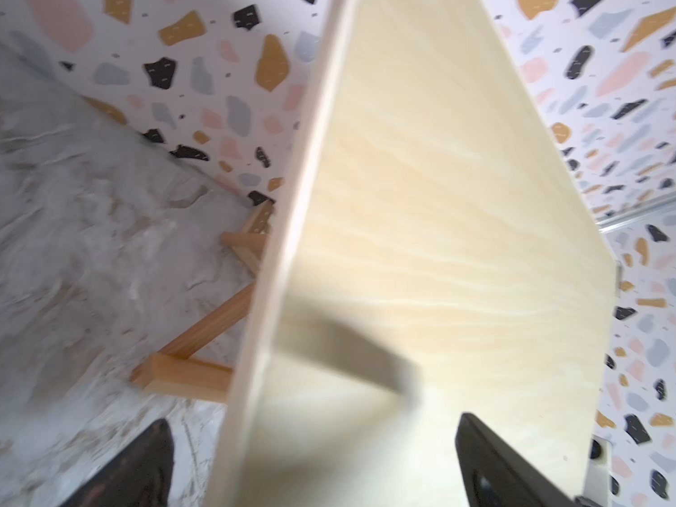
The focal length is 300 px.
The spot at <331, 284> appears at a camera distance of 8.0 centimetres.
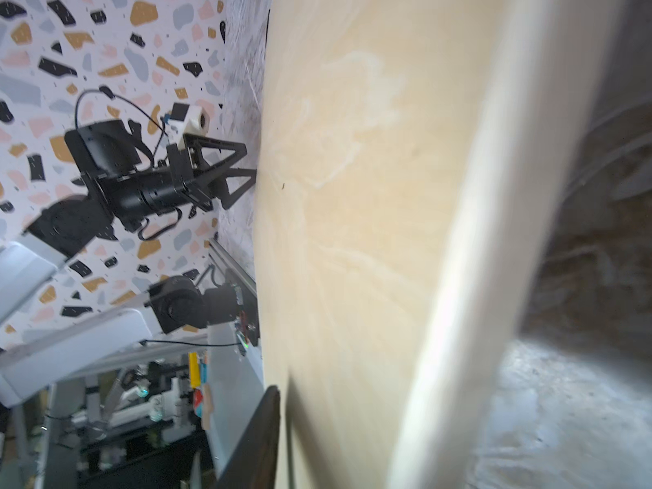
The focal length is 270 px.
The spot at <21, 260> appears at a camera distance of 31.5 centimetres.
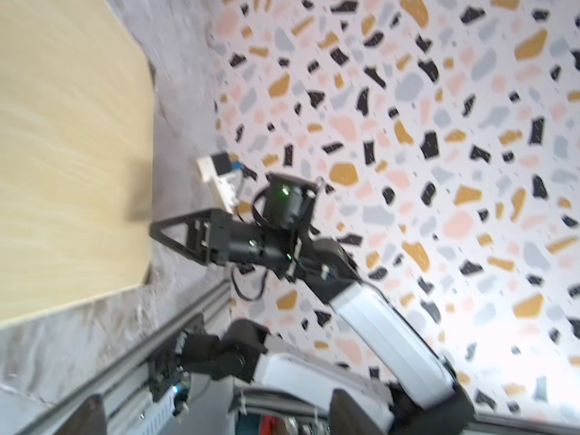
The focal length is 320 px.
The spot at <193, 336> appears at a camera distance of 52.5 centimetres.
